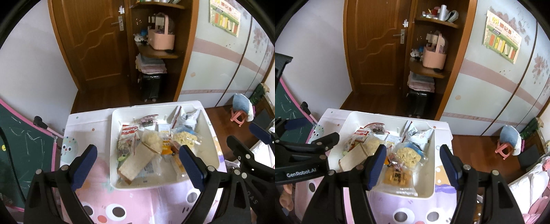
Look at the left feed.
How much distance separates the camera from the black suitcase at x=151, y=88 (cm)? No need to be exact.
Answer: about 116 cm
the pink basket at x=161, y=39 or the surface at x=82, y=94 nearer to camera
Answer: the pink basket at x=161, y=39
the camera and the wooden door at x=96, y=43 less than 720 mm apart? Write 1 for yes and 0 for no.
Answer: 0
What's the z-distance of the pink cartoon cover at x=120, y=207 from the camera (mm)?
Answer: about 242 mm
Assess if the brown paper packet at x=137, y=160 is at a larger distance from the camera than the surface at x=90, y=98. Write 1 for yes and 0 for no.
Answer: 0
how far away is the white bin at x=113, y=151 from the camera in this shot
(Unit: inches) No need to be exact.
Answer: about 11 in
